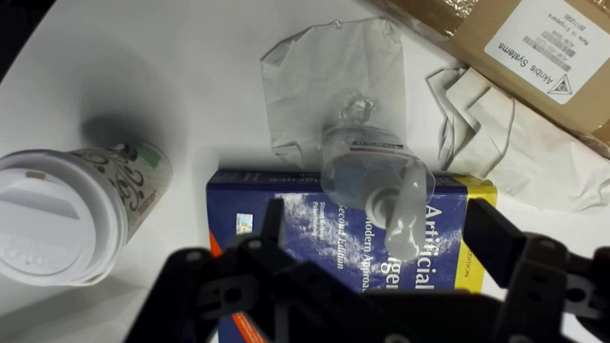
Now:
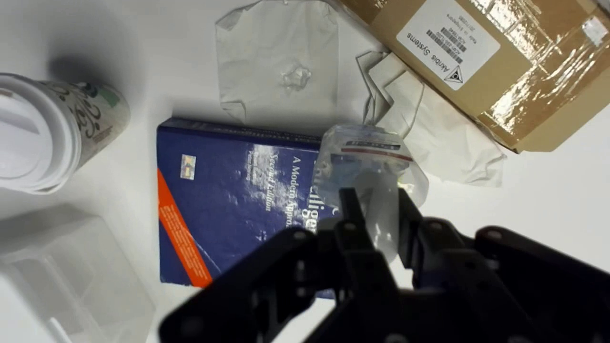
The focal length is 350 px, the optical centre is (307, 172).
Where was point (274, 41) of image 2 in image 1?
[329, 72]
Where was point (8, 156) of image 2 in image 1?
[44, 248]
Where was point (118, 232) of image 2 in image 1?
hidden
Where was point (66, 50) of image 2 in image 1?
[99, 109]
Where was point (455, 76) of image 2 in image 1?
[562, 87]
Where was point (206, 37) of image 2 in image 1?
[251, 76]
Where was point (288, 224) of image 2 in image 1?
[364, 282]
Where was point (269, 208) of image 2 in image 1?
[341, 266]
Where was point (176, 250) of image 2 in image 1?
[236, 324]
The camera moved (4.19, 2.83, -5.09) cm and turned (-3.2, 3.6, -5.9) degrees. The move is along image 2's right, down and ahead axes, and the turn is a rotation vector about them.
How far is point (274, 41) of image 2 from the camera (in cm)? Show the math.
In image 1: (329, 72)
Lens distortion: small
Without the rotation = (329, 72) rotated by (3.2, -3.6, 5.9) degrees = (319, 53)
Parallax in x = 319 - 274 = 45 px
Pixels from centre = 319 - 307 = 12 px
Depth = (focal length · move right - pixels from centre · move ahead) / parallax = (350 · 4.19 - 12 · (-5.09)) / 45 = (1466.5 - (-61.08)) / 45 = 1527.58 / 45 = 33.9 cm
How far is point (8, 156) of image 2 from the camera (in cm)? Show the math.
In image 1: (44, 248)
Lens distortion: small
Without the rotation = (44, 248) rotated by (3.2, -3.6, 5.9) degrees = (5, 202)
Parallax in y = 202 - 156 = 46 px
Pixels from centre = 202 - 172 = 30 px
Depth = (focal length · move down - pixels from centre · move ahead) / parallax = (350 · 2.83 - 30 · (-5.09)) / 46 = (990.5 - (-152.7)) / 46 = 1143.2 / 46 = 24.9 cm
